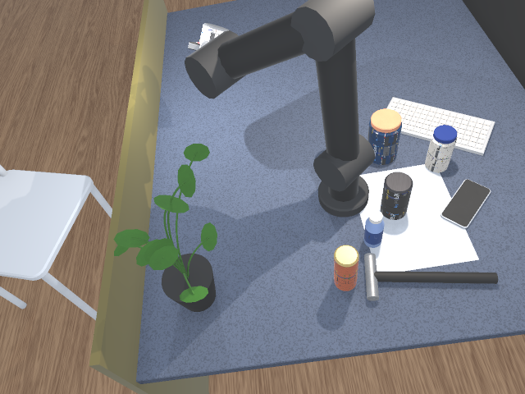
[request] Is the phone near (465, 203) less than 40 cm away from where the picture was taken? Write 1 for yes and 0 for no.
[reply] 0
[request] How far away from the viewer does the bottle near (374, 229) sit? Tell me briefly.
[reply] 99.1 cm from the camera.
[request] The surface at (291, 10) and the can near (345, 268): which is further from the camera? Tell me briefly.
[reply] The surface at (291, 10), I'd say.
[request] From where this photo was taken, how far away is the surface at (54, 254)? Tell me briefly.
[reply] Roughly 147.0 cm.
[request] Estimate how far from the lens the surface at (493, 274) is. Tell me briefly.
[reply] The surface at (493, 274) sits about 94.9 cm away.
